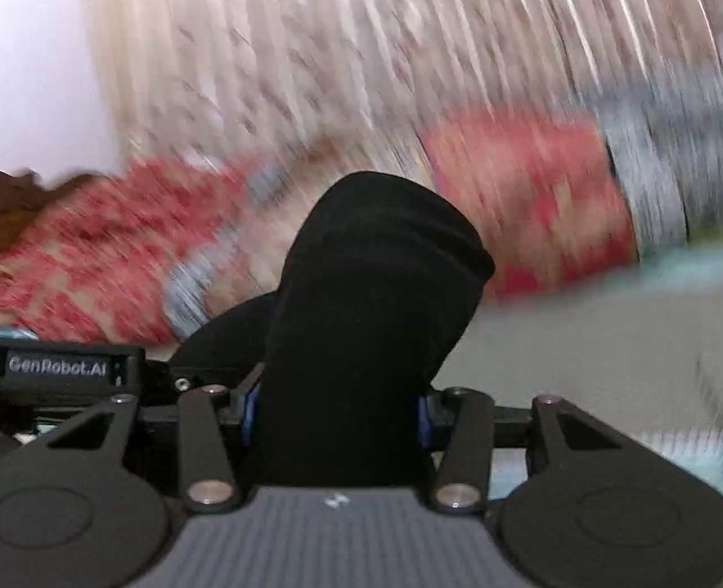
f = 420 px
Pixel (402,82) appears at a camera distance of 102.6 cm.
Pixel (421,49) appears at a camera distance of 96.9 cm.
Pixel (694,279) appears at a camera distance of 36.4 cm.
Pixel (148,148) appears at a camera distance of 132.1 cm.
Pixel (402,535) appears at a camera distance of 5.0 cm.
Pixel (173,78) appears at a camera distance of 117.7 cm.
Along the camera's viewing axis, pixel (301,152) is 83.5 cm out.
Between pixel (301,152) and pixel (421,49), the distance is 47.1 cm.
